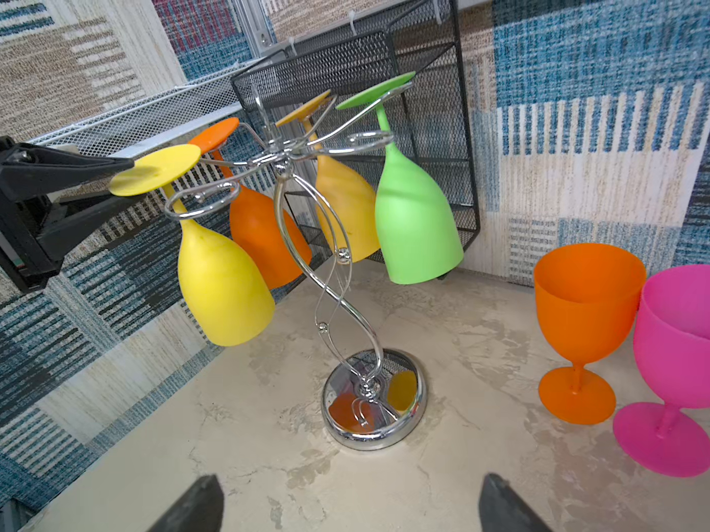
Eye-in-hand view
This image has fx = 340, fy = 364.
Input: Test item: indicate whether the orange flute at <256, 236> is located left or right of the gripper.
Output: Left
